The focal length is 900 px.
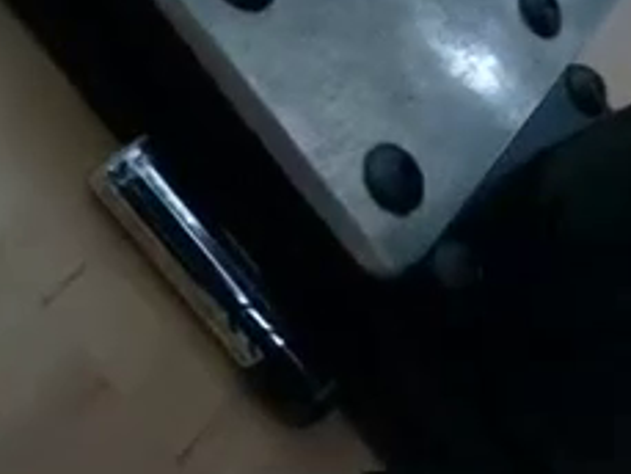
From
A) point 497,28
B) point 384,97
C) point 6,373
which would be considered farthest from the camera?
point 497,28

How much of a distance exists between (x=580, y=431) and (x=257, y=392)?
40 millimetres

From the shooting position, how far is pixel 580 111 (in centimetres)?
11.6

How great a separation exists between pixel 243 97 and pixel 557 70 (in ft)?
0.201

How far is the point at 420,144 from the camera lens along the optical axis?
11.7cm

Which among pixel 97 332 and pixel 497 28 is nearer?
pixel 97 332

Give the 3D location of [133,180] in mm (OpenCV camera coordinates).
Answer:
(-22, -7, 109)

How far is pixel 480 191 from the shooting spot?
119 millimetres

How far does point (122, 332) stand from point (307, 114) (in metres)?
0.033

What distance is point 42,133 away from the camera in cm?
10.8

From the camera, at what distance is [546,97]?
136 millimetres

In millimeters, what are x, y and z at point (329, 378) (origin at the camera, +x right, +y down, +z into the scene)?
(2, 19, 116)

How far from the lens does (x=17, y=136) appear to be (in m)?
0.106

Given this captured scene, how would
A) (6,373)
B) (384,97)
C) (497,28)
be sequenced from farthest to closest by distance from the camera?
(497,28) → (384,97) → (6,373)

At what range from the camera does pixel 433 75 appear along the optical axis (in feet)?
0.406

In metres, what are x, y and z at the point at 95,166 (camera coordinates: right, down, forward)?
(-0.027, -0.008, 0.111)

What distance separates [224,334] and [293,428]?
16mm

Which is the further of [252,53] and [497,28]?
[497,28]

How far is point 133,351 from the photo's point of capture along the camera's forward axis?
0.348 ft

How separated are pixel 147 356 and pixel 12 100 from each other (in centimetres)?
3.4

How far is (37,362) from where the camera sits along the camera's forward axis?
98 millimetres
